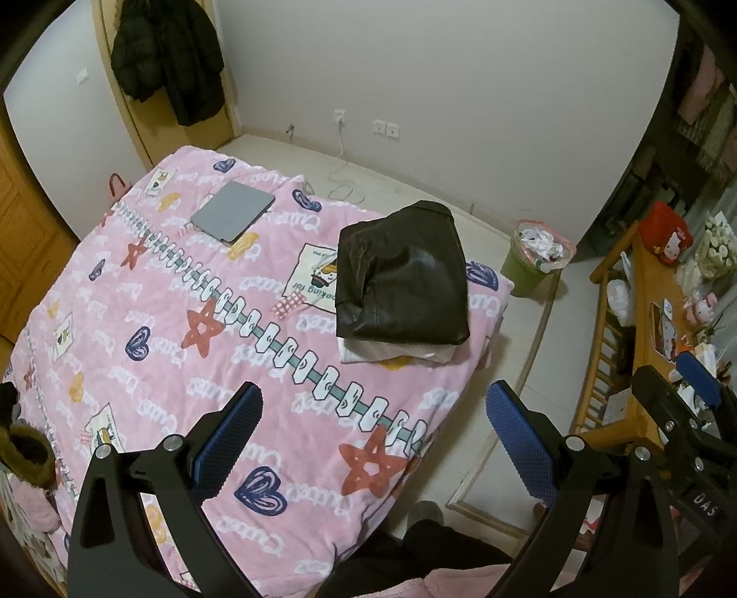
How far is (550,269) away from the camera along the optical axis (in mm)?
1010

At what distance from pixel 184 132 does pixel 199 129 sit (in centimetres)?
16.6

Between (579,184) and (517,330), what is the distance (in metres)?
0.792

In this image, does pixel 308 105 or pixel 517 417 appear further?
pixel 308 105

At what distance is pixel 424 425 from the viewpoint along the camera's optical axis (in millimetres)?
558

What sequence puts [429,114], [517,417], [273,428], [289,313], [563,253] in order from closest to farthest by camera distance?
[517,417] → [273,428] → [289,313] → [563,253] → [429,114]

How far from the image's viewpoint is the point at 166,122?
4.760 ft

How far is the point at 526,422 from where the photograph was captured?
0.282 ft

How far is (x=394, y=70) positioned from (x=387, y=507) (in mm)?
1799

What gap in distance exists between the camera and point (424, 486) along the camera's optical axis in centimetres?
87.0

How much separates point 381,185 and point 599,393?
1706 millimetres

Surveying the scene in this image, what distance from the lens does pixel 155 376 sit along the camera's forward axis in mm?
594

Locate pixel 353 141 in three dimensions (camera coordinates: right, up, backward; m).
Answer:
(-0.120, 1.095, -1.683)

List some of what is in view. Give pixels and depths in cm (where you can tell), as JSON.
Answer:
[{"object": "folded white garment", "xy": [396, 353], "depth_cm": 62.7}, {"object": "cluttered wooden desk", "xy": [654, 295]}, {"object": "green bin", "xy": [530, 265], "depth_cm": 103.6}, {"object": "pink patterned bed", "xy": [161, 331], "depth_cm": 66.8}, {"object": "folded black leather jacket", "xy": [402, 274], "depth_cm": 60.3}, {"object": "grey laptop", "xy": [233, 210], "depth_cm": 89.0}]

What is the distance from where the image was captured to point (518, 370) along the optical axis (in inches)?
42.62

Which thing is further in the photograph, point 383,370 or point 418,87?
point 418,87

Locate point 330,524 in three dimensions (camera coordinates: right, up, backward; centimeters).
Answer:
(-8.5, -46.6, -46.3)

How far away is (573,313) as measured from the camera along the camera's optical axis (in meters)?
1.215
